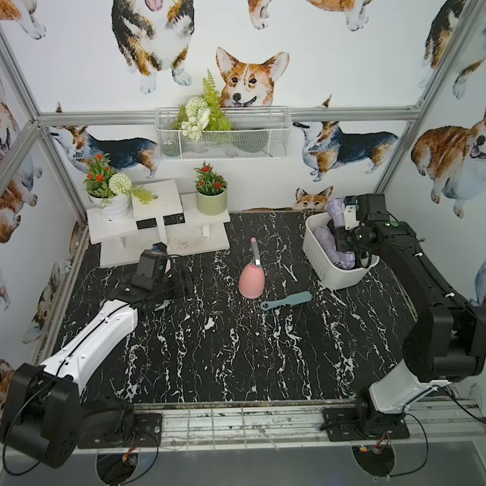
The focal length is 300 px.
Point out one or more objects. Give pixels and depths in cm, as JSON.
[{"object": "green pot red flowers", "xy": [211, 188], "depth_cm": 92.6}, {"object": "fern and white flowers", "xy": [199, 115], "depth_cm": 80.5}, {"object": "white pot red flowers", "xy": [111, 193], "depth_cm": 89.8}]
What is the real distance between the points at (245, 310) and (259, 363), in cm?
16.8
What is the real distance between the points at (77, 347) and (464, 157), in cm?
103.4
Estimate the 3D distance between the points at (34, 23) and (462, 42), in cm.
110.5
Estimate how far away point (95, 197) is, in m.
0.902
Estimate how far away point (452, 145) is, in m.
0.862
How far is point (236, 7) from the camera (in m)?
0.753
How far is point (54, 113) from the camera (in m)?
0.937
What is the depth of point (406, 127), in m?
1.003
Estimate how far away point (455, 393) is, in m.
0.845
